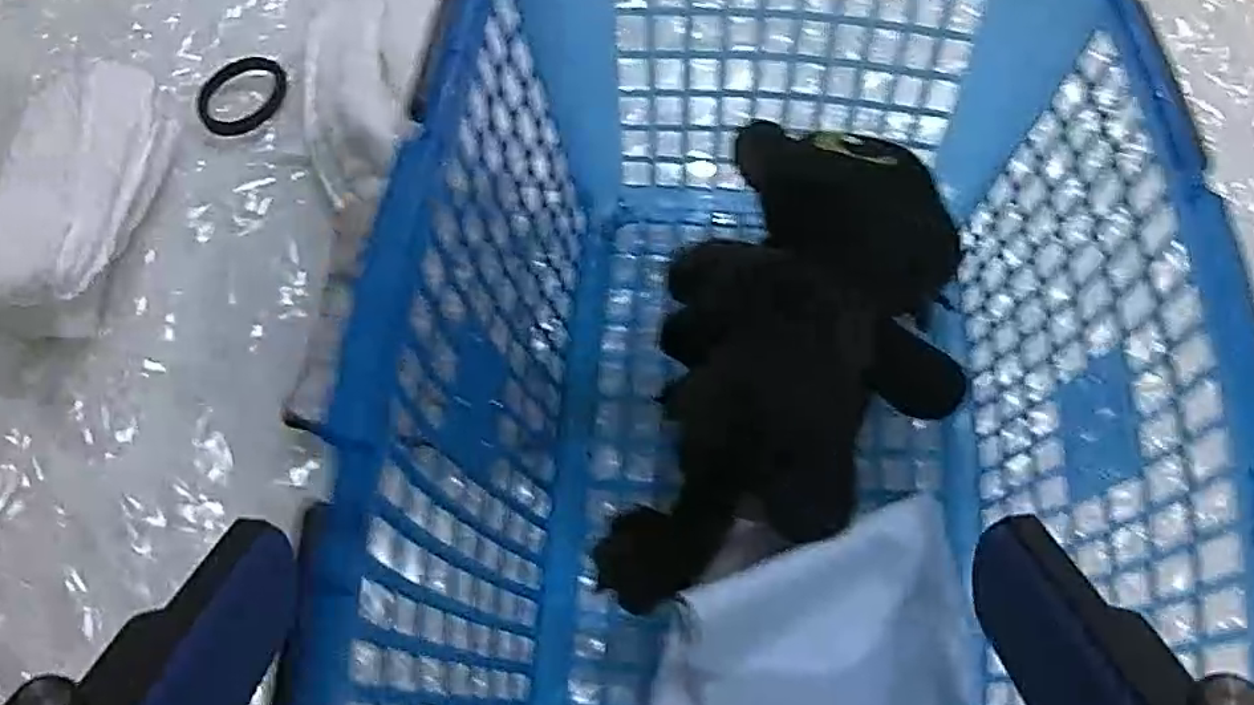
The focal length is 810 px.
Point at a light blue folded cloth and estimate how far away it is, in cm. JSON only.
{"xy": [832, 648], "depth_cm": 20.7}
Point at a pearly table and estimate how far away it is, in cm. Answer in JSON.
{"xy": [102, 449], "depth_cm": 26.5}
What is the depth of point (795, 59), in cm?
24.8
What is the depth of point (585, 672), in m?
0.227
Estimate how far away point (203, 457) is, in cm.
26.4
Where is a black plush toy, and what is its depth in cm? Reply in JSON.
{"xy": [806, 356], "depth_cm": 21.9}
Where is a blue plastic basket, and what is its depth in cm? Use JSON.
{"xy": [1217, 316], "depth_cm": 14.3}
